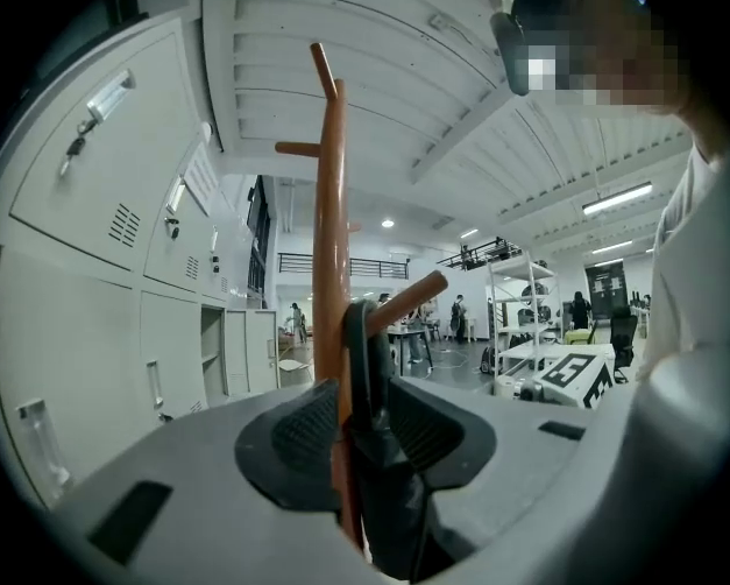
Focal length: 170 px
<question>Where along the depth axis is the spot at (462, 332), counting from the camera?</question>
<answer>Somewhere near 497.4 cm.</answer>
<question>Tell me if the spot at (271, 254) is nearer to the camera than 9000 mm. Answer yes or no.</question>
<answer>yes</answer>
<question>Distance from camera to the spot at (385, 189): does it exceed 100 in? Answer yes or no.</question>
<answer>no</answer>
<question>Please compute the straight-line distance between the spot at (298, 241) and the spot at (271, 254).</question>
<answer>I get 105.1 cm.</answer>
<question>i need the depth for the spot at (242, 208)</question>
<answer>Close to 189.8 cm.</answer>
